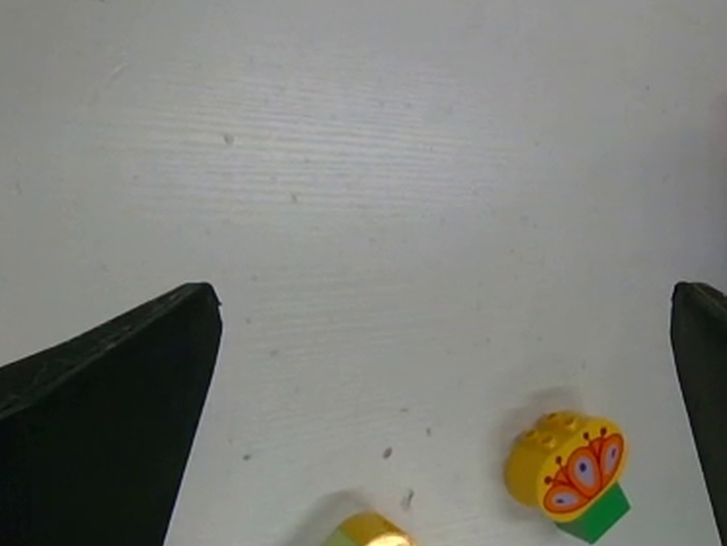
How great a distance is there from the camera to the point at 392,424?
1.300 feet

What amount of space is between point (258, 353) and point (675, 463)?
10.77 inches

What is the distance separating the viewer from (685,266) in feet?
1.534

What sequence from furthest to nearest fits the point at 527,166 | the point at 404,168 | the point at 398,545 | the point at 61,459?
1. the point at 527,166
2. the point at 404,168
3. the point at 398,545
4. the point at 61,459

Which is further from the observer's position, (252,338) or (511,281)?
(511,281)

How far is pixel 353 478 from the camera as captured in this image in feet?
1.275

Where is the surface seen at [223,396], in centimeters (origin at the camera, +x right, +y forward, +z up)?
(-6.3, 36.6, -5.6)

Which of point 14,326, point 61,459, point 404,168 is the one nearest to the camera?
point 61,459

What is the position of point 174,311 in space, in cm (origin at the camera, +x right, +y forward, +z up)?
(-3.2, 13.8, -0.6)

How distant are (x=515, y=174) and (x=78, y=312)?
23.1 cm

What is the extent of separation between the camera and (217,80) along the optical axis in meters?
0.363

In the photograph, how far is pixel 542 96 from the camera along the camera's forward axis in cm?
42.8

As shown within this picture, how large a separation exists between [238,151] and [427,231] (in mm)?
105

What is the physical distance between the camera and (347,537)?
371 millimetres

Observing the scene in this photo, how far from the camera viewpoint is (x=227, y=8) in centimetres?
36.4

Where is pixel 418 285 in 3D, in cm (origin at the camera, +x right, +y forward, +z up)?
(2.9, 40.0, -0.6)

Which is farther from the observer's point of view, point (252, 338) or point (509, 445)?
point (509, 445)

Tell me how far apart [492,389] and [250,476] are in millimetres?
134

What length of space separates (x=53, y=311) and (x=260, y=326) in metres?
0.087

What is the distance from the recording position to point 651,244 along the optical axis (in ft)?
1.503

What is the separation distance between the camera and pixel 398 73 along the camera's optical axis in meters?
0.395

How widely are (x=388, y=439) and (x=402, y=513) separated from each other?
0.128 ft
